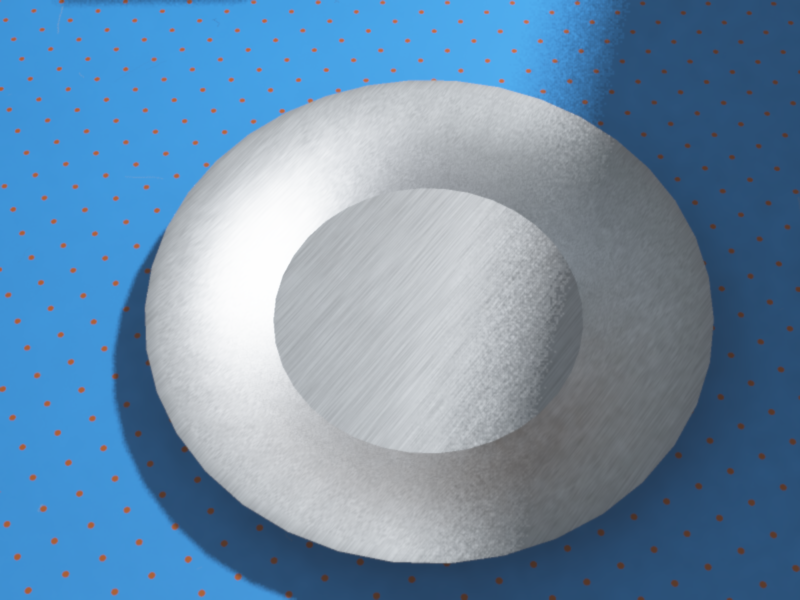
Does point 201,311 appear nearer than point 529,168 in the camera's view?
Yes

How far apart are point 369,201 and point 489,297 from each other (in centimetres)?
5.0

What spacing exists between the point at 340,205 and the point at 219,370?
0.069 m

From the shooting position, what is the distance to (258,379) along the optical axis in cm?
34.2

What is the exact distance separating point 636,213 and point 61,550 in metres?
0.189

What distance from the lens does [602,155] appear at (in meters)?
0.375

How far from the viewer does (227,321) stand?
0.350 metres

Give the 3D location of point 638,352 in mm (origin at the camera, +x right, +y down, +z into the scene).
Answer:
(66, 15, 341)

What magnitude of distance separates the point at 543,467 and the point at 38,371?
0.483 ft

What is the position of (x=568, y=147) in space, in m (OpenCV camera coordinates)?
(0.052, -0.047, 0.378)

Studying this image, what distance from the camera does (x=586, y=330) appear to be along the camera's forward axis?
1.157 ft

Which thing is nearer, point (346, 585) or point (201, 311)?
point (346, 585)

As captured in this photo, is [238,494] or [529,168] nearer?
[238,494]

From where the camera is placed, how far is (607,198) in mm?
369

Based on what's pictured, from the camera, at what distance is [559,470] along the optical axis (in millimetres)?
322

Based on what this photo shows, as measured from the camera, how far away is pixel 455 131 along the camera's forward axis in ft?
1.260

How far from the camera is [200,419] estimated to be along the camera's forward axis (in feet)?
1.081
